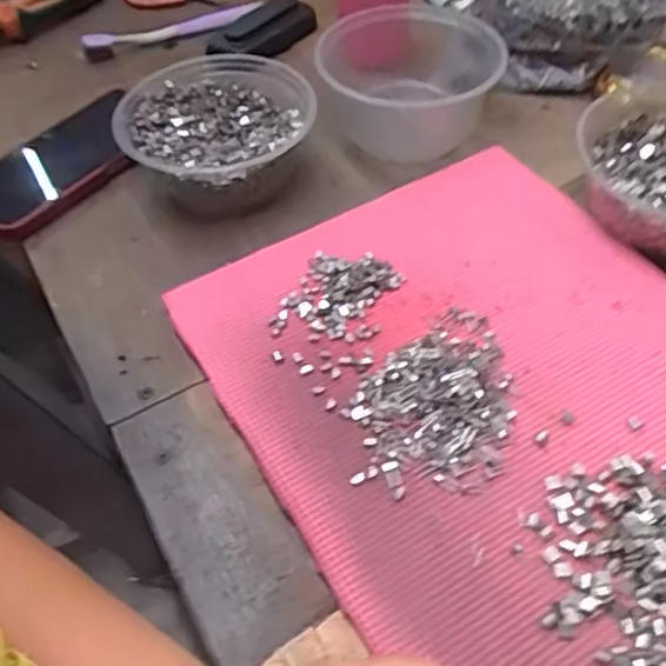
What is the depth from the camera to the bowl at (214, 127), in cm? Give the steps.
Edges: (119, 148), (312, 87)
Real span across the view ≈ 15.0 cm
Apparent span = √((312 − 119)² + (148 − 87)²) = 202 px
Focal length ≈ 710 px
Distance = focal length × real span ÷ apparent span = 710 × 15.0 ÷ 202 = 52.7 cm
